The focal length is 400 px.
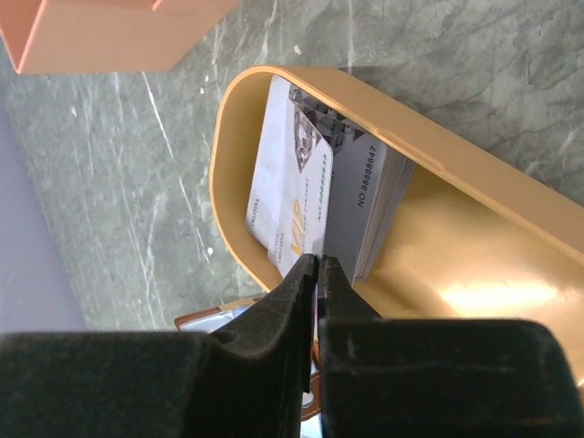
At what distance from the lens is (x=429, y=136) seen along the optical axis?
12.9cm

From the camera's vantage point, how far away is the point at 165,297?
16.54 inches

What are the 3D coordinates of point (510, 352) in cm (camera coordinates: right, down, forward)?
(1.8, 1.1, 3.0)

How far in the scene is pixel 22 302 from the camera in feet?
2.281

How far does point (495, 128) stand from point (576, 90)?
28 millimetres

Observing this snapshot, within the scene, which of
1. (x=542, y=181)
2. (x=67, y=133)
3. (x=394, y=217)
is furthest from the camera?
(x=67, y=133)

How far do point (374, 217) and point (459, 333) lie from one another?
5.21 inches

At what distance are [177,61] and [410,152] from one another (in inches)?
8.38

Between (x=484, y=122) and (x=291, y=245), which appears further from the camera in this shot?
(x=291, y=245)

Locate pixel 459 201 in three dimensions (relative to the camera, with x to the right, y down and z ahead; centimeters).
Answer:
(6.7, -0.7, 15.1)

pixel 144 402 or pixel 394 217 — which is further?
pixel 394 217

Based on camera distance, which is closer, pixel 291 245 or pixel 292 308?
pixel 292 308

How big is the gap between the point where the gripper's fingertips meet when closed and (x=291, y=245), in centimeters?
3.8

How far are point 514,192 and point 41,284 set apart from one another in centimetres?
78.5

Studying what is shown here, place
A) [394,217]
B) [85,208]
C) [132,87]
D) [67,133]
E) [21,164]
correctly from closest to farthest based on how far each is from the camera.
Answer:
1. [394,217]
2. [132,87]
3. [67,133]
4. [85,208]
5. [21,164]

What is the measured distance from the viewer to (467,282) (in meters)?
0.159

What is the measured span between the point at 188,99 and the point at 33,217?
1.902 feet

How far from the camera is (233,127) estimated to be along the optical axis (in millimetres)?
188

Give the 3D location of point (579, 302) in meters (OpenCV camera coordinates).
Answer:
(0.101, 0.029, 0.128)

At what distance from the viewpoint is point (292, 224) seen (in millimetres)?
179

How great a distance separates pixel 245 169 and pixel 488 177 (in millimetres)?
122

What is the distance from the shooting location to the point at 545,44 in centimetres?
11.9

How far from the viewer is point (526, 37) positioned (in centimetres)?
12.2

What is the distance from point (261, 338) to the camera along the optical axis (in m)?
0.076

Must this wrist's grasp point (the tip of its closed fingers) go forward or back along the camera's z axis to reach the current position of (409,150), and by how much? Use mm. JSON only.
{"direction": "back", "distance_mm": 30}

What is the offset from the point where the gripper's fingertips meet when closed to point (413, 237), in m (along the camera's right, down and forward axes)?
(0.044, -0.010, 0.023)

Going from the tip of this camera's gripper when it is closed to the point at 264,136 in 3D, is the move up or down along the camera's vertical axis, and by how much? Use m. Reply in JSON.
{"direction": "up", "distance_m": 0.056}
